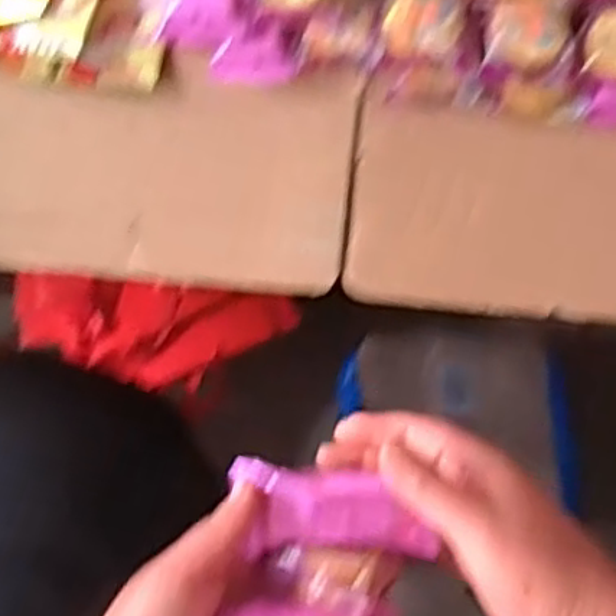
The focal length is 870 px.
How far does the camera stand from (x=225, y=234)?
0.499m

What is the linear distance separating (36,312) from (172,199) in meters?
0.356

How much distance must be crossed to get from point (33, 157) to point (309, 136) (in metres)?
0.163

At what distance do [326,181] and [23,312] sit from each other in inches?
16.92

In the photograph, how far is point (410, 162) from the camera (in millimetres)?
485

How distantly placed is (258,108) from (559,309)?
203 millimetres

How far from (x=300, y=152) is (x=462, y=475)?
199 mm

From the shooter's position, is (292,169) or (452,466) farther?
(292,169)

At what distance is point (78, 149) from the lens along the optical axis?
508 mm

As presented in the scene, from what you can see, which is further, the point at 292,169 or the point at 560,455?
the point at 560,455

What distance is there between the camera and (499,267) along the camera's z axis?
1.564 ft

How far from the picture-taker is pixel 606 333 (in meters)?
0.950

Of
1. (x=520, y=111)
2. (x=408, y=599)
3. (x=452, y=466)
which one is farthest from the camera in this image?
(x=408, y=599)

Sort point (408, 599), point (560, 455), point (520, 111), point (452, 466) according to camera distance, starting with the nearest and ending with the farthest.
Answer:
point (452, 466) < point (520, 111) < point (560, 455) < point (408, 599)

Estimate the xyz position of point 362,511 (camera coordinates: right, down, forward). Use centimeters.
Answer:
(2.7, 9.8, 43.8)

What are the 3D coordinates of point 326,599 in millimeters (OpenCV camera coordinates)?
(9, 134, 422)

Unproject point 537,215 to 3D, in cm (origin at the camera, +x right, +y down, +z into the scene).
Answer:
(12.8, -5.2, 47.8)

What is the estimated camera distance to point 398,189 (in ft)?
1.589

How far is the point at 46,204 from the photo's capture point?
514mm

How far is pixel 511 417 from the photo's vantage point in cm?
76.2

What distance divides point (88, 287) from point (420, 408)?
314 millimetres

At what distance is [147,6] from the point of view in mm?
504

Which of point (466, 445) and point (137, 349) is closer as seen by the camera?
point (466, 445)
